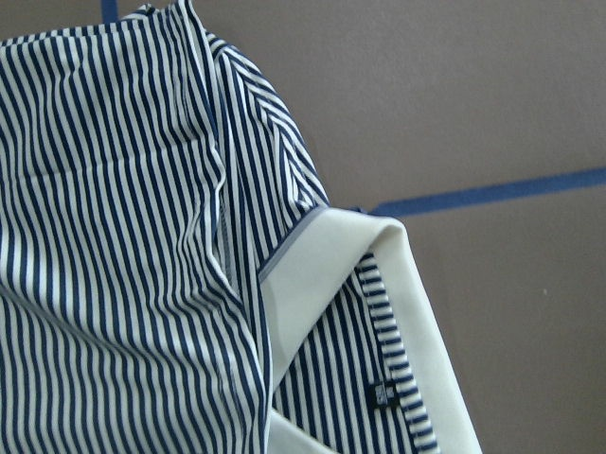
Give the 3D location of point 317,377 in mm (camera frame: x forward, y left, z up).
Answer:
(226, -7, -79)

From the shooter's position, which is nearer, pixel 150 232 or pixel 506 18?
pixel 150 232

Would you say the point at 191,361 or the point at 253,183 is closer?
the point at 191,361

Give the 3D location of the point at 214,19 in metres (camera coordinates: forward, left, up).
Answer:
(0.273, 0.056, 0.129)

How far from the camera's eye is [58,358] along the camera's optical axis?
0.758ft

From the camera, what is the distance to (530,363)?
0.235 m

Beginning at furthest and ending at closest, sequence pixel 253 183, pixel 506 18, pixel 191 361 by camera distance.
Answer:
1. pixel 506 18
2. pixel 253 183
3. pixel 191 361

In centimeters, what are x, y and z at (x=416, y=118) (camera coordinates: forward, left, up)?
(25.6, -6.5, 6.3)

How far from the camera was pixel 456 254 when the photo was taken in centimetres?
24.1

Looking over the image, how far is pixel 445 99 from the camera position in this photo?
0.257 metres

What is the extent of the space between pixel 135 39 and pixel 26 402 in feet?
0.697

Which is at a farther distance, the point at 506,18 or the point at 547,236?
the point at 506,18

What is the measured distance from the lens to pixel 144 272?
237 mm

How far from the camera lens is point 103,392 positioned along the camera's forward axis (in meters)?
0.227

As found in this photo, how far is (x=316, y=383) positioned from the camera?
225mm

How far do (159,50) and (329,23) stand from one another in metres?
0.104

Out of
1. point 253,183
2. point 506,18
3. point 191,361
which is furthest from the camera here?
point 506,18

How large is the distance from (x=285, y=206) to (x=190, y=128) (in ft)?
0.235

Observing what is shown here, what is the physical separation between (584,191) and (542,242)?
0.126 feet

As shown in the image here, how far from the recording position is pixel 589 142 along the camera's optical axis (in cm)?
24.9

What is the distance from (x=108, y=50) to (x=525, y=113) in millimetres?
247

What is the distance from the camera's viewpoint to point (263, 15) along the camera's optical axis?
0.273 meters

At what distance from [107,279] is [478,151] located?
0.219 m
